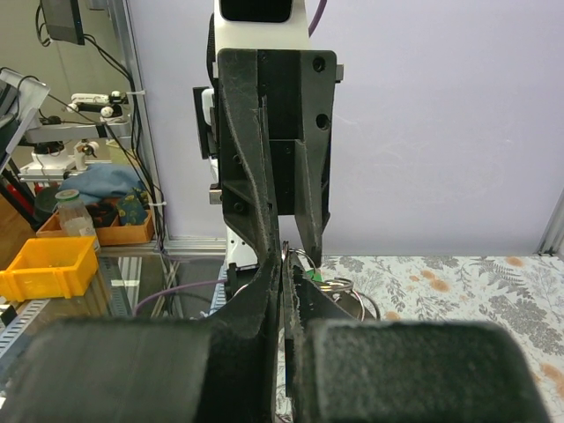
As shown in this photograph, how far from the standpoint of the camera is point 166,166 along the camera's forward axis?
2.643 ft

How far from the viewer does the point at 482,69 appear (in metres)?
0.708

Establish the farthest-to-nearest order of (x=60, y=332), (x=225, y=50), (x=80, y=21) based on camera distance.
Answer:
(x=80, y=21) > (x=225, y=50) > (x=60, y=332)

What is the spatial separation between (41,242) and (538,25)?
43.96 inches

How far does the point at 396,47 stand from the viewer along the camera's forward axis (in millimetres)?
688

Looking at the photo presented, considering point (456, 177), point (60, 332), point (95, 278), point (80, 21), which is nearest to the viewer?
point (60, 332)

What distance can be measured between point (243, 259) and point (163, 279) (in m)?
0.307

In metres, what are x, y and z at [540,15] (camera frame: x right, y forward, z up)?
(0.494, 0.661, 0.387)

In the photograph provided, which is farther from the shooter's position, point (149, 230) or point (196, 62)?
point (149, 230)

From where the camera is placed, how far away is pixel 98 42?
0.702 metres

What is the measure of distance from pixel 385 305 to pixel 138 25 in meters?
0.737

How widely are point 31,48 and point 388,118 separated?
2269 millimetres

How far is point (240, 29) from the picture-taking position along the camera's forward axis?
20.3 cm

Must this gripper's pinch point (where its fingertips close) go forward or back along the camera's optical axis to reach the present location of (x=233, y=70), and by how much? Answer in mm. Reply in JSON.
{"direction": "forward", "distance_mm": 34}

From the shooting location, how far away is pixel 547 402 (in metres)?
0.521

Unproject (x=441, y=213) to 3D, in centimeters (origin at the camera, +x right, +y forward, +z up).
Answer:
(39.9, 87.3, 0.5)

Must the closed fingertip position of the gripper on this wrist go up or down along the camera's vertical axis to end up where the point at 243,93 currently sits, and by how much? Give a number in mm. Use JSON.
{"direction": "up", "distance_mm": 83}

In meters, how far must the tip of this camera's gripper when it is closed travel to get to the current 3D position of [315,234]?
0.019

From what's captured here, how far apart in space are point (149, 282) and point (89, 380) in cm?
79.2

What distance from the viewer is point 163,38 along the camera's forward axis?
2.212ft

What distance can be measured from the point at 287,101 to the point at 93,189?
0.936 metres

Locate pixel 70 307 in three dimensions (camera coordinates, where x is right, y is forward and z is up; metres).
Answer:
(-0.431, 0.687, -0.184)

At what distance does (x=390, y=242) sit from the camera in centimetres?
91.4

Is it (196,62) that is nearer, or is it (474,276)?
(196,62)

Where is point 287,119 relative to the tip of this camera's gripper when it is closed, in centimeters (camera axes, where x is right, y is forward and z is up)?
(0.2, 4.9, 7.4)

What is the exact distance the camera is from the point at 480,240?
35.93 inches

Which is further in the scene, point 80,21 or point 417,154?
point 417,154
